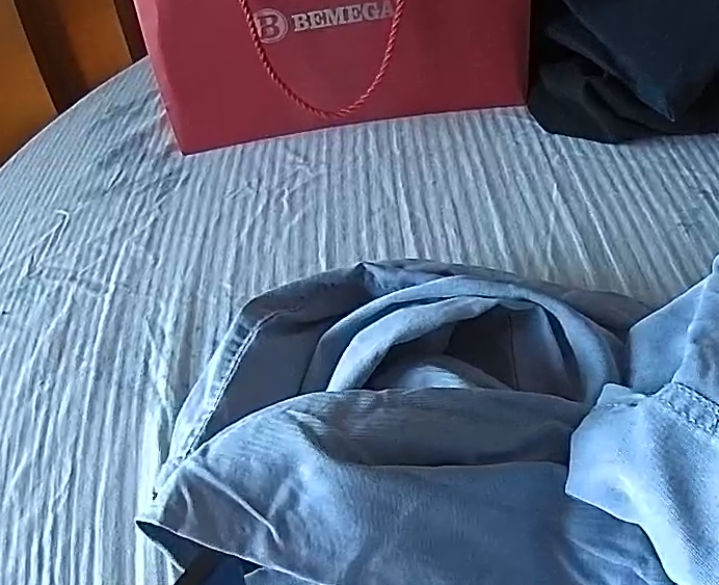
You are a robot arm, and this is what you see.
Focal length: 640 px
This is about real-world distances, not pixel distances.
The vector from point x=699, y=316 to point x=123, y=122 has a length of 527 mm.
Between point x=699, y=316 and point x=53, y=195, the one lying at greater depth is point x=53, y=195.
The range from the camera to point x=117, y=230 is 442 mm.
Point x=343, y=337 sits 284 mm from the camera.
